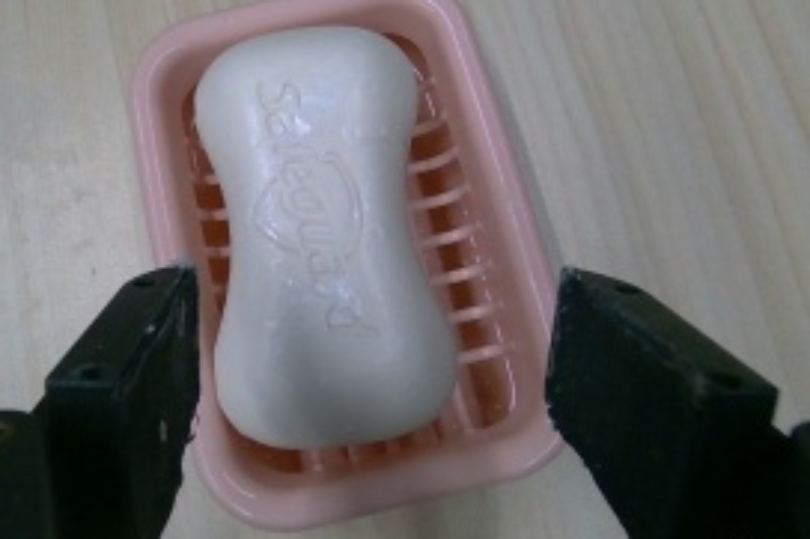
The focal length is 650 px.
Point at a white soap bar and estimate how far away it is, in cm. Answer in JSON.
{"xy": [323, 242], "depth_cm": 12.7}
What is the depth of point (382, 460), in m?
0.138
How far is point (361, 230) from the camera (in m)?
0.128
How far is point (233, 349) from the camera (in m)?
0.132
